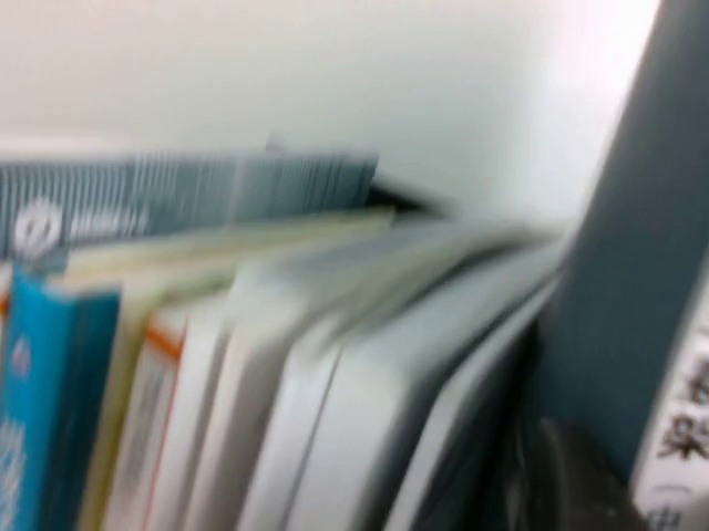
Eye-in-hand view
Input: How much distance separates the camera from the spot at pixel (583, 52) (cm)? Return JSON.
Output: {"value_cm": 47.3}
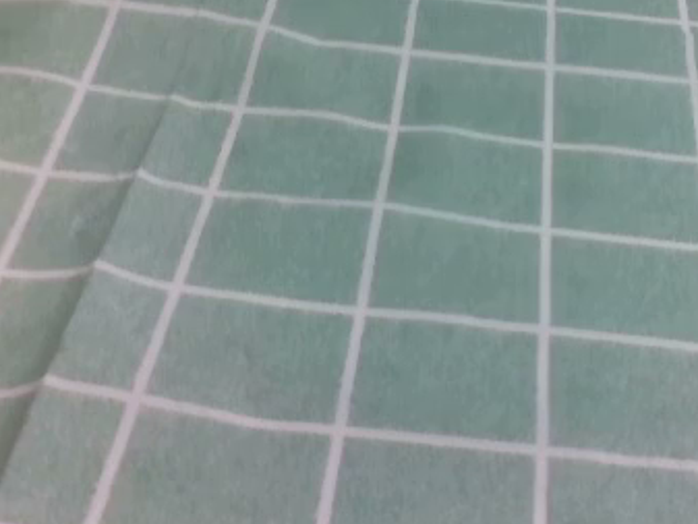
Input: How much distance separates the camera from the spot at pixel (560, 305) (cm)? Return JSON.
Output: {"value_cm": 29.6}
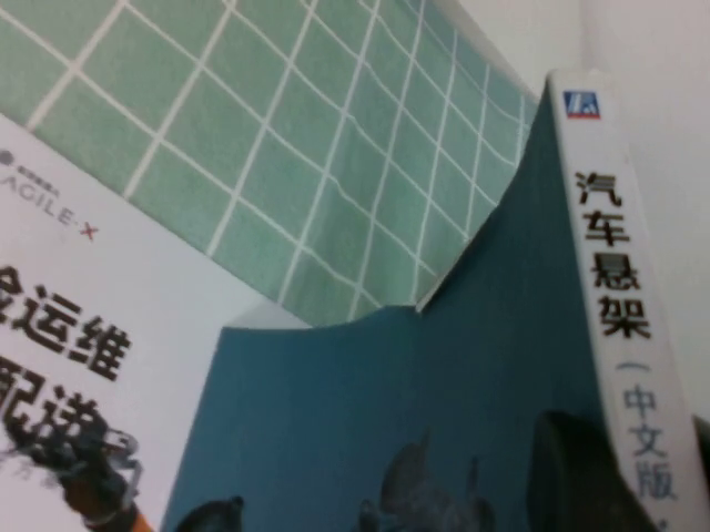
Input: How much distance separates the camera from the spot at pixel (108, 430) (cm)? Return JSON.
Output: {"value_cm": 19.4}
